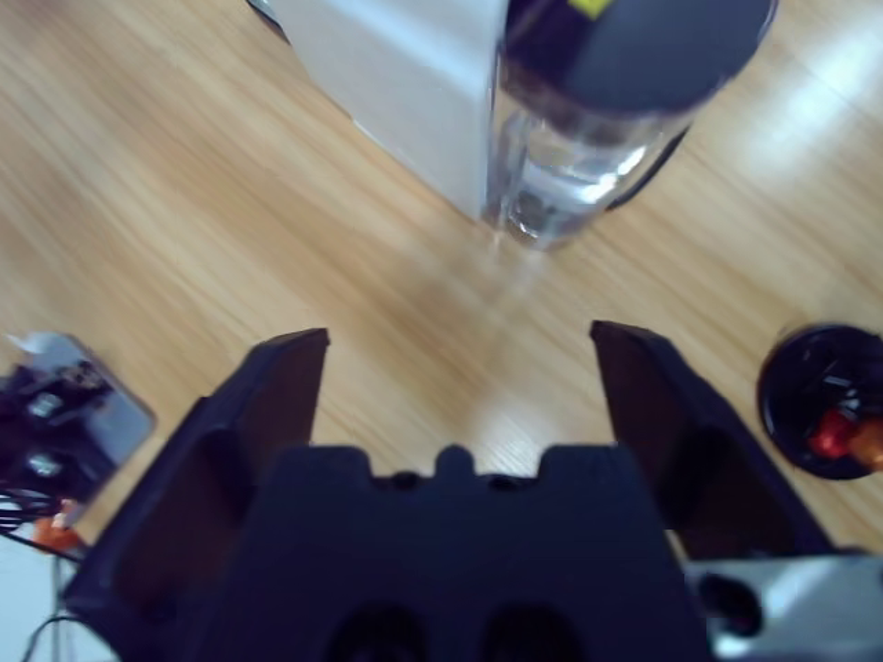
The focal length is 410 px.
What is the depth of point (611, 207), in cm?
29.9
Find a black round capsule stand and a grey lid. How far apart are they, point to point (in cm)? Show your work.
Black round capsule stand: pixel (824, 400), depth: about 27.7 cm
Grey lid: pixel (606, 112), depth: about 13.8 cm
Gap in the image plane: about 23.4 cm
Depth gap = 27.7 - 13.8 = 13.9 cm
Straight-line distance = sqrt(gap in the image plane^2 + depth gap^2) = sqrt(23.4^2 + 13.9^2) = 27.2 cm
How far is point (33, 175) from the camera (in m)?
0.325
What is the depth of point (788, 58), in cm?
30.1
